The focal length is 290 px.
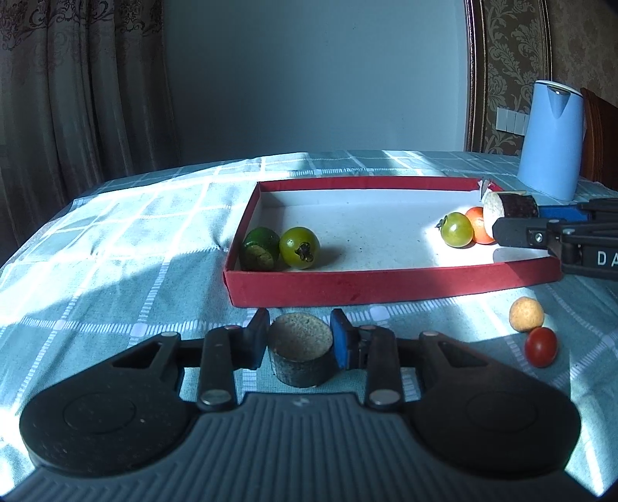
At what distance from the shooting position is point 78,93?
561mm

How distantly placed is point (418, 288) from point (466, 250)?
0.107 meters

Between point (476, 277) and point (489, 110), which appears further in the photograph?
point (489, 110)

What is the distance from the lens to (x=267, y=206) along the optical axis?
0.352m

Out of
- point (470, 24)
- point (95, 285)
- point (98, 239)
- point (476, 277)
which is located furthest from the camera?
point (470, 24)

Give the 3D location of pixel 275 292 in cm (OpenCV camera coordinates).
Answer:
(-1.8, 3.3, 19.6)

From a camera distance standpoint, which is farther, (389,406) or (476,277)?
(476,277)

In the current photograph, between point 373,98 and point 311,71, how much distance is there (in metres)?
0.260

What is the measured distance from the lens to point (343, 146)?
1100 millimetres

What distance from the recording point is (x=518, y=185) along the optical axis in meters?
0.437

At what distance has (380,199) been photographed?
0.350 meters

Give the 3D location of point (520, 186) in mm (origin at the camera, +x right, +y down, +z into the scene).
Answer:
(426, -112, 432)

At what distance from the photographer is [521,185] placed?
43.8cm

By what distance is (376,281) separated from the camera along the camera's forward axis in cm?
18.9

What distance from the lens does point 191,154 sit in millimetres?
1190

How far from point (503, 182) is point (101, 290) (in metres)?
0.637

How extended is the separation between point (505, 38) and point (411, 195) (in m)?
0.972

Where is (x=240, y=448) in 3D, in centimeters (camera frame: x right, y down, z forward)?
(-1.1, 3.8, 4.3)

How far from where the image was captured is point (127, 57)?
0.779 m

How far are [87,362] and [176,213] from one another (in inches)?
9.59

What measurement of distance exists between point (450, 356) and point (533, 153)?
57.7cm

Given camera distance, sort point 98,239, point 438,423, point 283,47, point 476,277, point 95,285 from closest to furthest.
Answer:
point 438,423 < point 476,277 < point 95,285 < point 98,239 < point 283,47

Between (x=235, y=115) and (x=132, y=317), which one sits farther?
(x=235, y=115)
